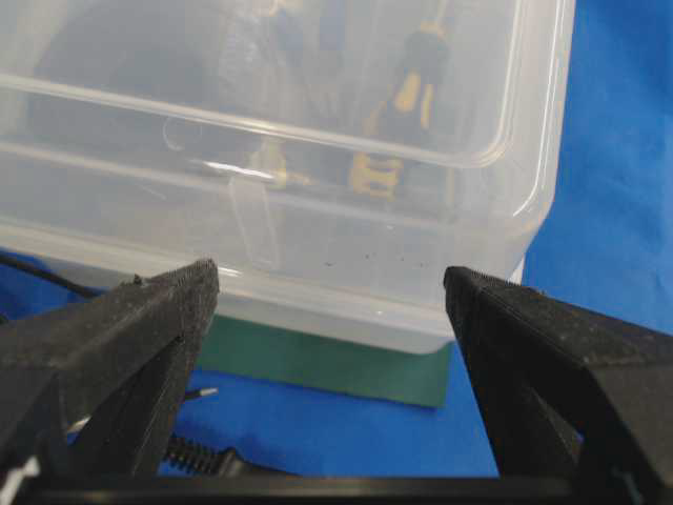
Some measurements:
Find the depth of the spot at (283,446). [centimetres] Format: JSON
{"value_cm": 27.1}
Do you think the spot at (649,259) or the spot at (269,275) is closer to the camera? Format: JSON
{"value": "spot at (269,275)"}
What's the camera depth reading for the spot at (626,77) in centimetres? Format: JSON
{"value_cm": 33.9}
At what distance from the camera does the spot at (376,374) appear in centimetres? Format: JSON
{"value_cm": 28.0}
